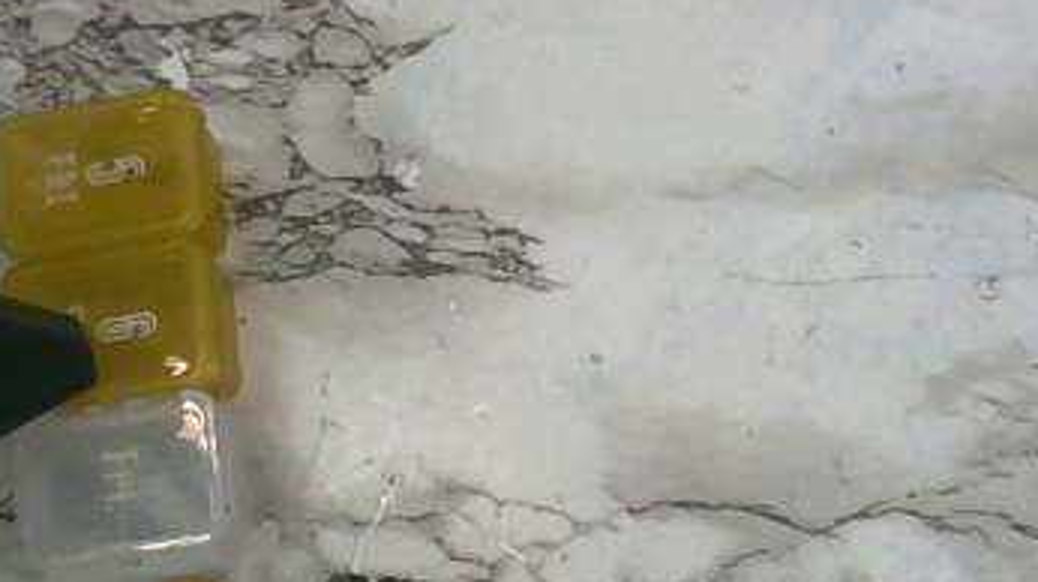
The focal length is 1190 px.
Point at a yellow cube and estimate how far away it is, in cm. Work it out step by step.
Position in the image: (109, 172)
Edges: (105, 99), (110, 248)
Apparent size = √((110 - 105)² + (248 - 99)²) = 149 px
Actual size ≈ 2.9 cm
Depth = focal length · actual size / apparent size = 1190 · 2.9 / 149 = 23.2 cm
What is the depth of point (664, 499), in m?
0.220
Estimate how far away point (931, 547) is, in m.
0.212
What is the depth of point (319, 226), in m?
0.238
